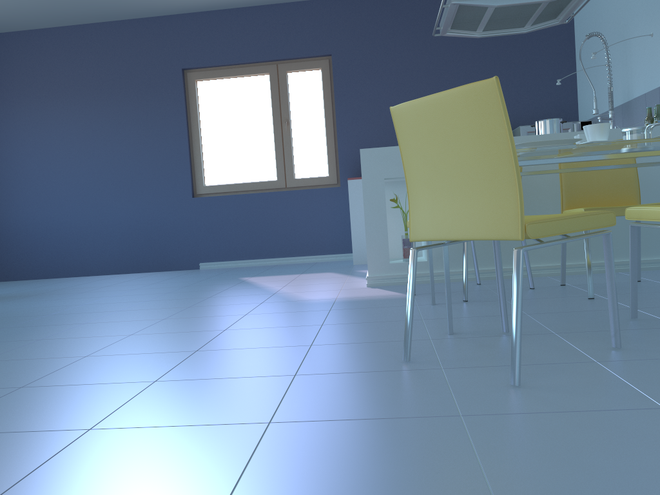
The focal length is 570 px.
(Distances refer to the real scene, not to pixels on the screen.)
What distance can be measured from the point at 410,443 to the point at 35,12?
572 centimetres

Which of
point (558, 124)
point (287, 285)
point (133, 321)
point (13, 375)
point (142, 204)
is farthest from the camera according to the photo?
point (142, 204)

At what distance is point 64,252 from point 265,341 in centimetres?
455

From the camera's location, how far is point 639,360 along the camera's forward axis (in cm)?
144

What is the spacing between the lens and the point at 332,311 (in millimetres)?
2535

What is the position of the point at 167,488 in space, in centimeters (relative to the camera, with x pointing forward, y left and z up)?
(91, 26, -38)

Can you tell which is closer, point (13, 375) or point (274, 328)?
point (13, 375)

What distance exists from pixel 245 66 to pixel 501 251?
346cm

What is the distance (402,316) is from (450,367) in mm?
800

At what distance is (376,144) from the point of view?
5.46 meters

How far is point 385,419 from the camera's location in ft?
3.78

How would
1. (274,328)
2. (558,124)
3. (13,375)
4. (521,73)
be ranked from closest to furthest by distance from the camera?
(13,375) < (274,328) < (558,124) < (521,73)

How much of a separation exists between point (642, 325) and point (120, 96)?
5.21 m

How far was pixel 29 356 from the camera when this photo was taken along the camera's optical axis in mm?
2014

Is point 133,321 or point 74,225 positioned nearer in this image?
point 133,321

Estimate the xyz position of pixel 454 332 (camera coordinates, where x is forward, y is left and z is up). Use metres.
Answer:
(1.92, -0.42, -0.29)

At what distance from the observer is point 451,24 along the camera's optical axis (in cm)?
366

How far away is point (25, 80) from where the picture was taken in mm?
5738

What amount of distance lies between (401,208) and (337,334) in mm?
1496

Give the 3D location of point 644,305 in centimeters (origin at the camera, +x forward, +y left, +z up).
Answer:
(216, -119, -22)

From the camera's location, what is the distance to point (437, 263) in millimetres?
3294

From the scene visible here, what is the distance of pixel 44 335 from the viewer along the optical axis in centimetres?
244

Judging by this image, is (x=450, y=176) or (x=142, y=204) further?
(x=142, y=204)
